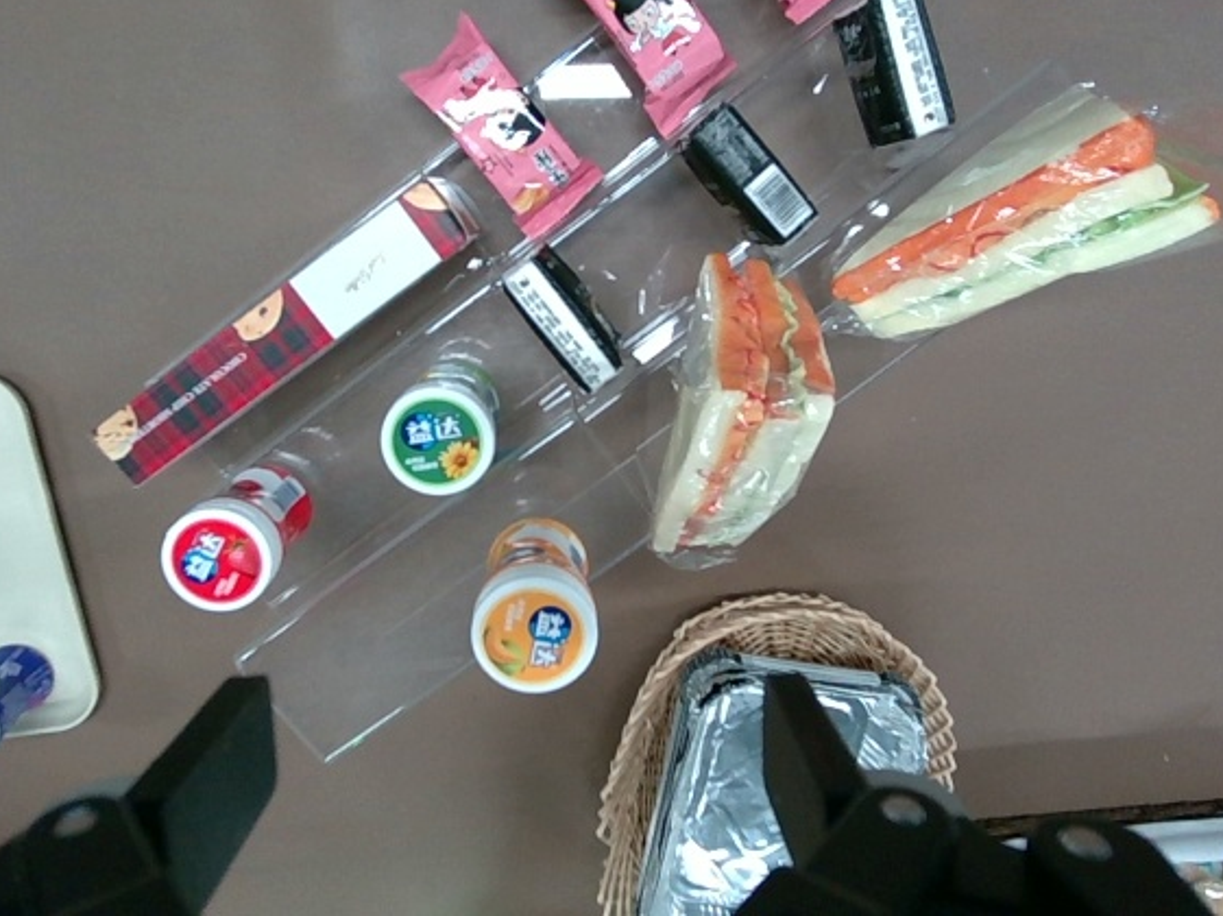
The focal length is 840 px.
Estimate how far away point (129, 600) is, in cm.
59.9
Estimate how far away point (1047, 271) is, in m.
0.35
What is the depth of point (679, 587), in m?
0.60
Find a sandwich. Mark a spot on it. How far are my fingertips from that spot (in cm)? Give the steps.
Where the fingertips would meet: pixel (525, 682), depth ≈ 15.5 cm
Sandwich: pixel (1071, 195), depth ≈ 32.6 cm
Ahead = object depth - fingertip depth = 32.6 - 15.5 = 17.1 cm
Right of the fingertips ≈ 20.3 cm
Down from the fingertips ≈ -13.1 cm
Straight-line distance = √(ahead² + right² + down²) = √(17.1² + 20.3² + (-13.1)²) = 29.6 cm
